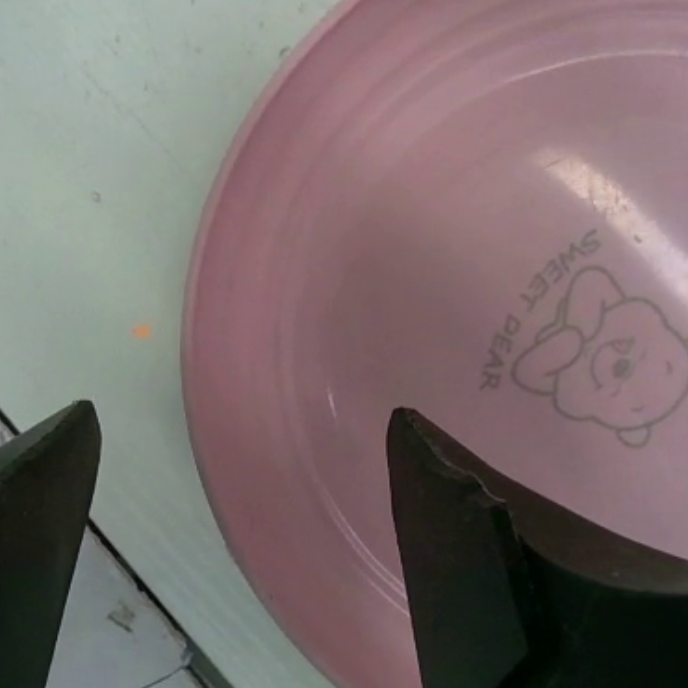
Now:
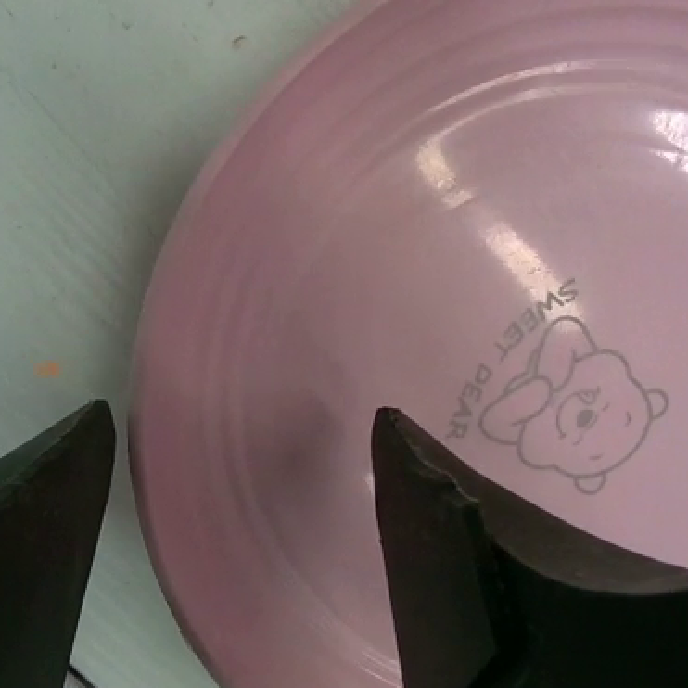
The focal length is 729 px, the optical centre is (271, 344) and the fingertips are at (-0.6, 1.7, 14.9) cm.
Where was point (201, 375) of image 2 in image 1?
[253, 329]
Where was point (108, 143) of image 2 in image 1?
[185, 142]
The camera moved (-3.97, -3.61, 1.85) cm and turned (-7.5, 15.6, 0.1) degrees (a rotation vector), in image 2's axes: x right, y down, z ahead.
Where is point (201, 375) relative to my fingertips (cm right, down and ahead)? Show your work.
In image 1: (253, 329)
Lens distortion: small
With the camera's turn undone = (253, 329) rotated by (7.5, -15.6, -0.1) degrees = (46, 229)
Shift in x = 46 - 201 = -155 px
Pixels from centre = 46 - 271 = -225 px
Depth = (focal length * move right - pixels from centre * move ahead) / shift = (729 * (-3.97) - (-225) * 1.85) / (-155) = (-2894.13 - (-416.25)) / (-155) = -2477.88 / (-155) = 16.0 cm
Right of the camera = (x - centre x) * depth / focal length = (201 - 271) * 16.0 / 729 = -1.5 cm
Down from the camera = (y - centre y) * depth / focal length = (375 - 344) * 16.0 / 729 = 0.7 cm
Offset = (right, down, depth) - fingertips = (-1.5, 0.7, 16.0) - (-0.6, 1.7, 14.9) = (-0.9, -1.0, 1.1) cm
Would closing now pinch that exact spot? maybe
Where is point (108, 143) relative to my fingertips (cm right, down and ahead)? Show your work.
In image 1: (185, 142)
Lens distortion: small
With the camera's turn undone = (185, 142) rotated by (7.5, -15.6, -0.1) degrees = (-39, 14)
Shift in x = -39 - 108 = -147 px
Pixels from centre = -39 - 271 = -310 px
Depth = (focal length * move right - pixels from centre * move ahead) / shift = (729 * (-3.97) - (-310) * 1.85) / (-147) = (-2894.13 - (-573.5)) / (-147) = -2320.63 / (-147) = 15.8 cm
Right of the camera = (x - centre x) * depth / focal length = (108 - 271) * 15.8 / 729 = -3.5 cm
Down from the camera = (y - centre y) * depth / focal length = (143 - 344) * 15.8 / 729 = -4.4 cm
Offset = (right, down, depth) - fingertips = (-3.5, -4.4, 15.8) - (-0.6, 1.7, 14.9) = (-2.9, -6.1, 0.9) cm
Would closing now pinch that exact spot? no
